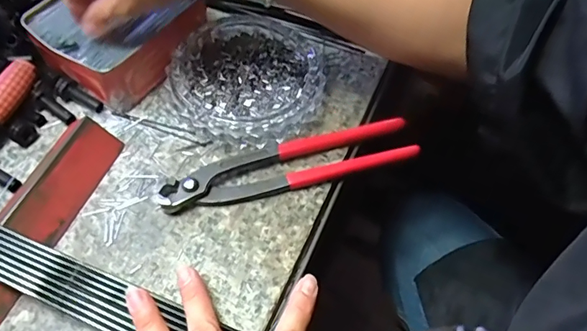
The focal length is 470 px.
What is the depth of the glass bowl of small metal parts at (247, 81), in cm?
39.1
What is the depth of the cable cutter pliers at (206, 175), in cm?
35.6
